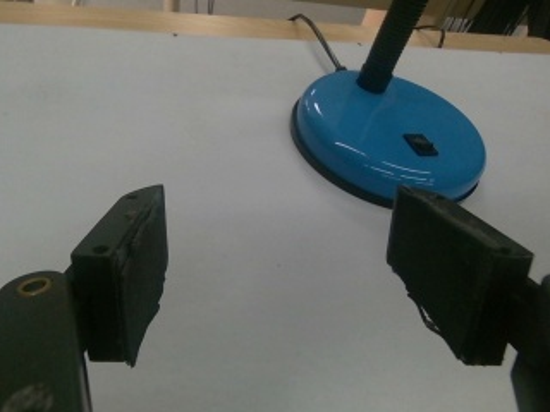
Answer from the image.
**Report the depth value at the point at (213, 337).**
0.163 m.

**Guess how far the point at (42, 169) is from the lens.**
0.202 m.

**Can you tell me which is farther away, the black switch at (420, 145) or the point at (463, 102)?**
The point at (463, 102).

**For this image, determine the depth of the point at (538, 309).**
0.070 m.

